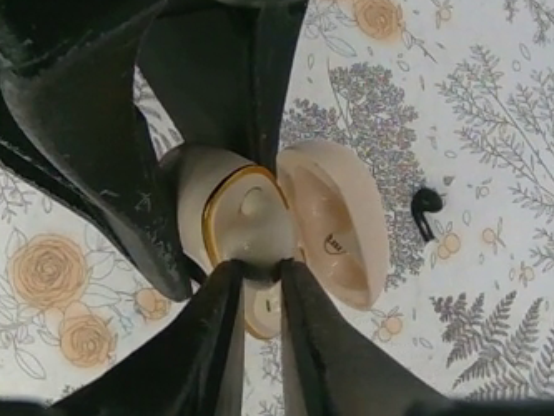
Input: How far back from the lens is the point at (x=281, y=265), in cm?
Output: 15.1cm
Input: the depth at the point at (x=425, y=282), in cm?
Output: 42.2cm
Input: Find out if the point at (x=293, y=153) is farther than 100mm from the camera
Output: Yes
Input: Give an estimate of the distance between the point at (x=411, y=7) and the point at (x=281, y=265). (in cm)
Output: 32.4cm
